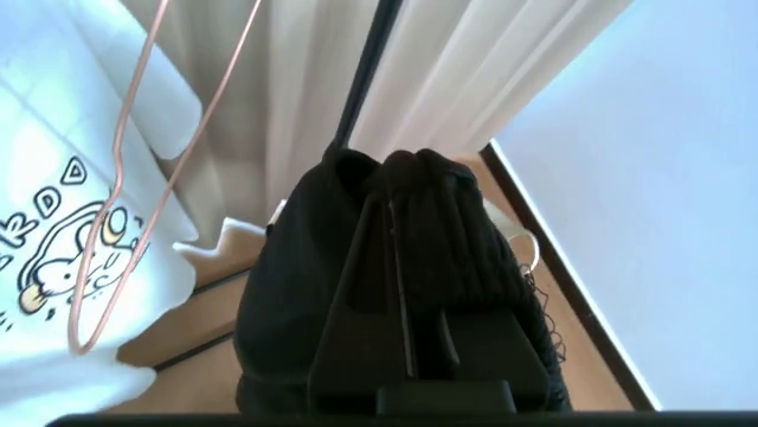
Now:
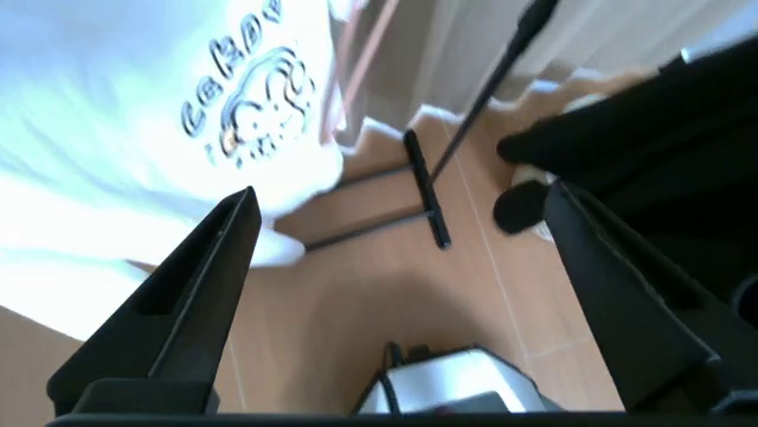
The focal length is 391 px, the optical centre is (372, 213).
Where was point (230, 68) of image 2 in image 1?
[22, 238]
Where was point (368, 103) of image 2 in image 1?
[227, 206]
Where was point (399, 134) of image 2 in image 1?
[261, 229]
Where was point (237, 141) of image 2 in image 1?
[44, 295]
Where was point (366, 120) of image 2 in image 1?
[226, 221]
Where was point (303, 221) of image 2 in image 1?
[161, 336]
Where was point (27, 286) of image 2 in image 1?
out of view
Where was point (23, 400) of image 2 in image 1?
out of view
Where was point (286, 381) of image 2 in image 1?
out of view
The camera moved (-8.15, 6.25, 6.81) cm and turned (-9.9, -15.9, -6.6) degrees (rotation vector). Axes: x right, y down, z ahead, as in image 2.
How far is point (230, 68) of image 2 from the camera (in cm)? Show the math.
Same point in image 1: (22, 238)
Lens distortion: small
With the camera's turn undone = (22, 238) rotated by (9.9, 15.9, 6.6) degrees = (182, 143)
Shift in y = 143 - 68 = 75 px
Pixels from centre = 143 - 213 = -70 px
Depth = (focal length * move down - pixels from centre * move ahead) / shift = (391 * 6.25 - (-70) * 6.81) / 75 = (2443.75 - (-476.7)) / 75 = 2920.45 / 75 = 38.9 cm
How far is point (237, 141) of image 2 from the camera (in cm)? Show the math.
Same point in image 1: (44, 295)
Lens distortion: small
With the camera's turn undone = (44, 295) rotated by (9.9, 15.9, 6.6) degrees = (197, 193)
Shift in y = 193 - 141 = 52 px
Pixels from centre = 193 - 213 = -20 px
Depth = (focal length * move down - pixels from centre * move ahead) / shift = (391 * 6.25 - (-20) * 6.81) / 52 = (2443.75 - (-136.2)) / 52 = 2579.95 / 52 = 49.6 cm
